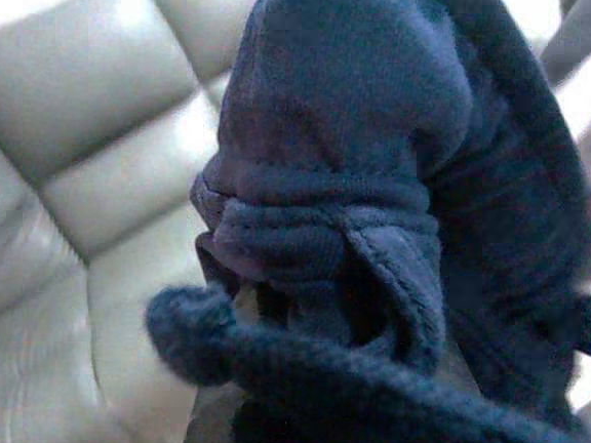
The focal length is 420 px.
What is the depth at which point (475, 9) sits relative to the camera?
73mm

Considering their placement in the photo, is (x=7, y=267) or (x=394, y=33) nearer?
(x=394, y=33)

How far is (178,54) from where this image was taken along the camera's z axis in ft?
3.230

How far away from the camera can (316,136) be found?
2.58 inches

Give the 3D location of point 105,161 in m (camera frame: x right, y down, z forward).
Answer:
(-0.449, -0.142, 0.963)

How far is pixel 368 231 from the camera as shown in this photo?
0.202 feet

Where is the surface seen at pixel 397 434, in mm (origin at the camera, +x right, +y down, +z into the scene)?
(16, 33, 63)

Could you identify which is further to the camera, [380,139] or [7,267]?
[7,267]

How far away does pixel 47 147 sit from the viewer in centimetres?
92.0

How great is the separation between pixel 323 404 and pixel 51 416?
2.336ft

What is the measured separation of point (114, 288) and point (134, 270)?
0.174 ft

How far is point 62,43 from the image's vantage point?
0.878 metres

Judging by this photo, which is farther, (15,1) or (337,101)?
(15,1)

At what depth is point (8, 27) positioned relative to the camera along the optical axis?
2.800 feet

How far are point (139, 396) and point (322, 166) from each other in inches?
26.56

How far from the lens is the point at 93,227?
94.4 centimetres

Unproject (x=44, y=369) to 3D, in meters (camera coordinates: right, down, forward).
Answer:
(-0.431, 0.255, 0.691)

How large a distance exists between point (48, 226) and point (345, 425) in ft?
3.434

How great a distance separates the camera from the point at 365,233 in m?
0.061

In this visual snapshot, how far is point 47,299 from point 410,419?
3.229 feet
